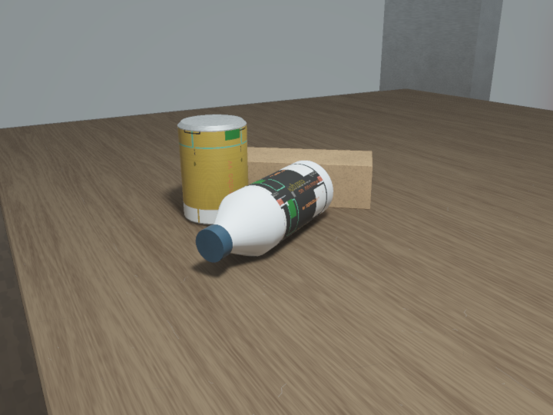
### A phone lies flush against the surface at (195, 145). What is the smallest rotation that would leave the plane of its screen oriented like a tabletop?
90 deg.

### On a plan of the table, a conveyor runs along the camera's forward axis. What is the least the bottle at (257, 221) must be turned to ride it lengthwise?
31 deg.

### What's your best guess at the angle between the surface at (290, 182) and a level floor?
30 deg.

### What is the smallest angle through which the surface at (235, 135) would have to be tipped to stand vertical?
0 deg.

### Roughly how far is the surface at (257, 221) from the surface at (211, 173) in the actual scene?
4.2 in.

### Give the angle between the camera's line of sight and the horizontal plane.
21 deg.

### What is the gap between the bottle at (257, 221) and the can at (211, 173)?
0.8 in.

